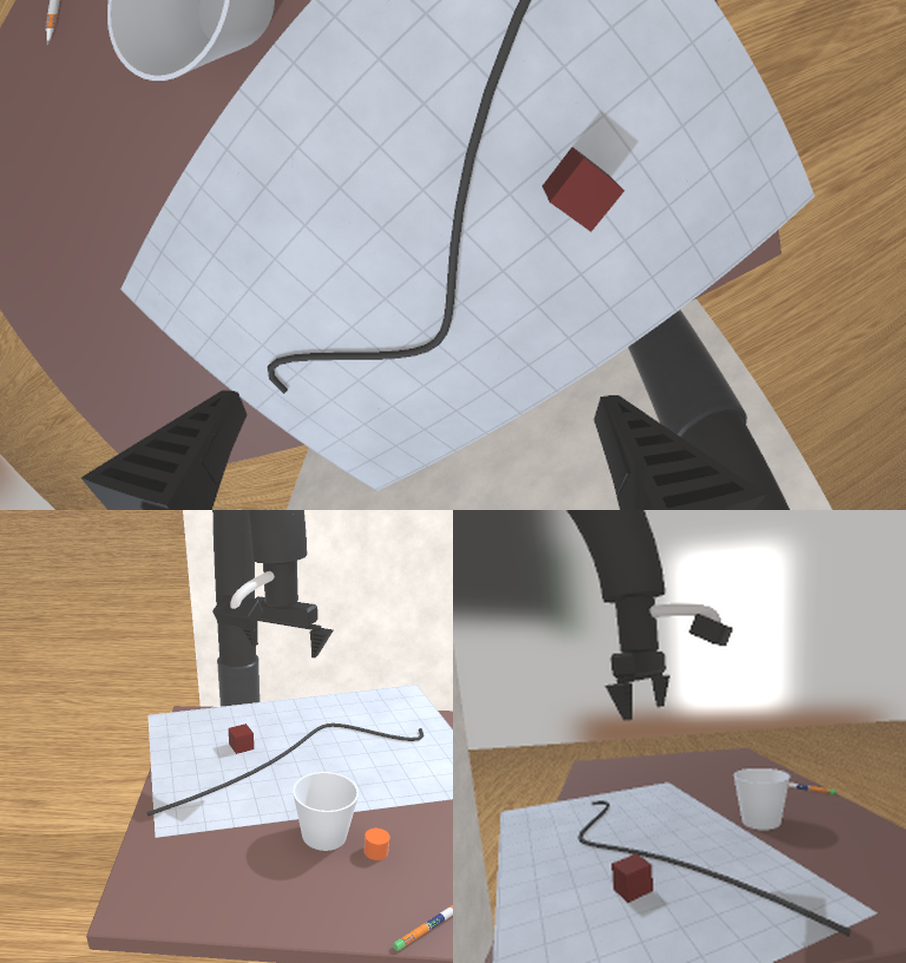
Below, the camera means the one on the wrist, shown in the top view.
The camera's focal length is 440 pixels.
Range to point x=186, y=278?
343 millimeters from the camera.
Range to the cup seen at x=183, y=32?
231 millimeters from the camera.
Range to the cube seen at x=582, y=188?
258 millimeters from the camera.
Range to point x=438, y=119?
278 millimeters from the camera.
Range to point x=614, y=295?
328 millimeters from the camera.
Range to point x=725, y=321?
1034 millimeters from the camera.
